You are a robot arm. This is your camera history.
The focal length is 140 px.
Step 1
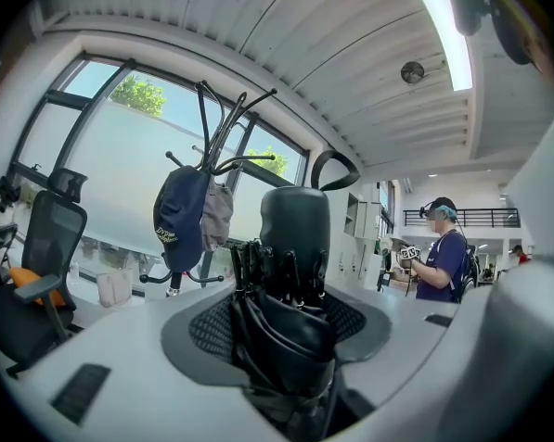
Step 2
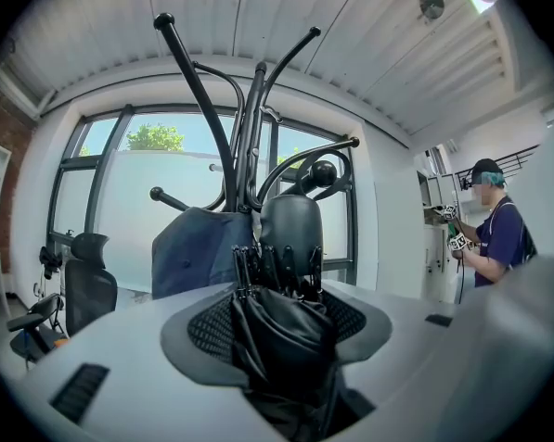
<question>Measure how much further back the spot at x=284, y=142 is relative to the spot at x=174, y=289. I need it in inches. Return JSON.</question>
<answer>{"estimate_in": 45.9}</answer>
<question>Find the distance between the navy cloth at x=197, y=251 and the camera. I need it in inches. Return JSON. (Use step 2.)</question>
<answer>{"estimate_in": 5.2}</answer>
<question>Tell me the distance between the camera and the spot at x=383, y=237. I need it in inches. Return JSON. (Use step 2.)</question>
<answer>{"estimate_in": 40.8}</answer>
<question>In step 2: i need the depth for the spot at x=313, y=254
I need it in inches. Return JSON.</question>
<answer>{"estimate_in": 4.0}</answer>
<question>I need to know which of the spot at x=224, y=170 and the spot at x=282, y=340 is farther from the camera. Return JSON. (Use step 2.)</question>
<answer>{"estimate": "spot at x=224, y=170"}</answer>
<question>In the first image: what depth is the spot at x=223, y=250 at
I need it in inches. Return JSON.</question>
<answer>{"estimate_in": 51.4}</answer>
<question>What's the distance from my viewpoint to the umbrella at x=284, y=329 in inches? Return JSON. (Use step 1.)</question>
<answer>{"estimate_in": 3.1}</answer>
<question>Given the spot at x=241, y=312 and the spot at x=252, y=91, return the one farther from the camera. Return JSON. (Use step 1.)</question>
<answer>{"estimate": "spot at x=252, y=91"}</answer>
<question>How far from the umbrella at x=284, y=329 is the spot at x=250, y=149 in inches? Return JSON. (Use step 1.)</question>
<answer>{"estimate_in": 65.4}</answer>
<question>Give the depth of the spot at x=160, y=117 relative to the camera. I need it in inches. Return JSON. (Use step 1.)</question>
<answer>{"estimate_in": 35.4}</answer>
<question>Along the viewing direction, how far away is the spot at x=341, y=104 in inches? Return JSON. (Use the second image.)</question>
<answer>{"estimate_in": 44.1}</answer>
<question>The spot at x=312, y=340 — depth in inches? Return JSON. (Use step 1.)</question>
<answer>{"estimate_in": 2.9}</answer>
